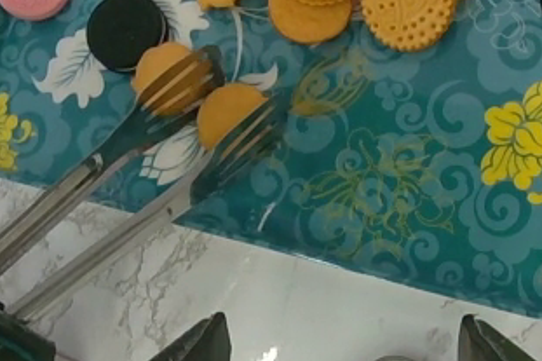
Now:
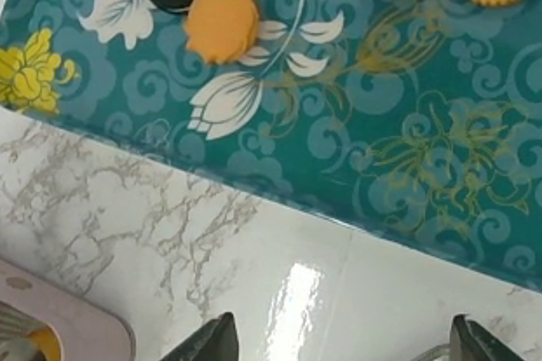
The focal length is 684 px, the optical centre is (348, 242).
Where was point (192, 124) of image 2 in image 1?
[143, 172]
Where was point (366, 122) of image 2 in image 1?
[303, 160]
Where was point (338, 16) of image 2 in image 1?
[273, 67]
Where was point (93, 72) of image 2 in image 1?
[48, 130]
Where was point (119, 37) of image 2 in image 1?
[72, 97]
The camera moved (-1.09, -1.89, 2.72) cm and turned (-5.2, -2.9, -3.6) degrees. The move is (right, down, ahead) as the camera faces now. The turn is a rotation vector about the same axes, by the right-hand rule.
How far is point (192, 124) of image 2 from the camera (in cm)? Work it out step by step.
Match in image 1: (143, 172)
Lens distortion: small
Corrected for the turn = (143, 172) rotated by (5.2, 2.9, 3.6) degrees = (184, 98)
Parallax in y = 98 − 124 = -26 px
Pixels from centre = 98 − 242 = -144 px
Depth = (focal length × move down − pixels from centre × move ahead) / parallax = (684 × (-1.89) − (-144) × 2.72) / (-26) = (-1292.76 − (-391.68)) / (-26) = -901.08 / (-26) = 34.7 cm
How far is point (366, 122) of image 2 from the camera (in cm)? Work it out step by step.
Match in image 1: (303, 160)
Lens distortion: small
Corrected for the turn = (303, 160) rotated by (5.2, 2.9, 3.6) degrees = (345, 95)
Parallax in y = 95 − 122 = -27 px
Pixels from centre = 95 − 242 = -147 px
Depth = (focal length × move down − pixels from centre × move ahead) / parallax = (684 × (-1.89) − (-147) × 2.72) / (-27) = (-1292.76 − (-399.84)) / (-27) = -892.92 / (-27) = 33.1 cm
